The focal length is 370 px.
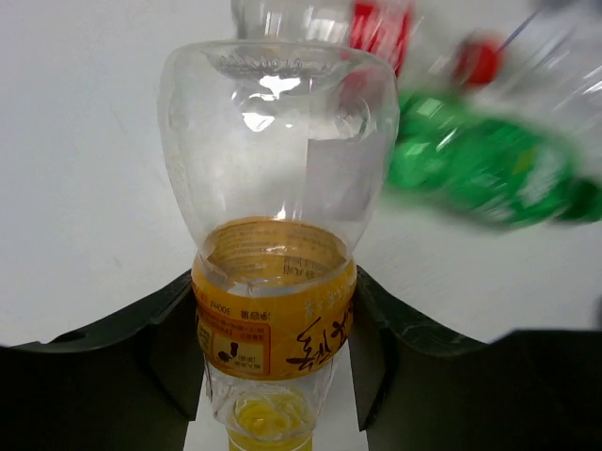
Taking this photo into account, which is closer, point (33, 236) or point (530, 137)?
point (530, 137)

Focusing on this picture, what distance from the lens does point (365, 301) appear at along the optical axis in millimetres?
102

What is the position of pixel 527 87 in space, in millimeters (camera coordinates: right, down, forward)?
(156, -95, 244)

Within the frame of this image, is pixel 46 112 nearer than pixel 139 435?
No

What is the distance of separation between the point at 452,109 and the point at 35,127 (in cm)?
25.4

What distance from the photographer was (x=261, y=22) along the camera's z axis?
0.773ft

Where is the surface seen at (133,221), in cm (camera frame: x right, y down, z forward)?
(-10.6, -0.5, 24.3)

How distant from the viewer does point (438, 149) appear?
19.5 centimetres

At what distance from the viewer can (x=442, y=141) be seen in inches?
7.60

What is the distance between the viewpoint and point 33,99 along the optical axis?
0.236 metres

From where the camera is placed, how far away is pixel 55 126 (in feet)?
0.778

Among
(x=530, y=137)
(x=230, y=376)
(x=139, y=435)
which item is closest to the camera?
(x=139, y=435)

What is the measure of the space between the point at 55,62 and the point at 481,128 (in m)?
0.260

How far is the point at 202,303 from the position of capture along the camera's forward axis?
105 millimetres

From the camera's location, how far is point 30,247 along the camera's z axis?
0.242 meters

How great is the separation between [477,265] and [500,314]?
0.127ft

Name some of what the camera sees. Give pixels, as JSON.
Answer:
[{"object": "yellow-labelled bottle", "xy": [277, 160]}]
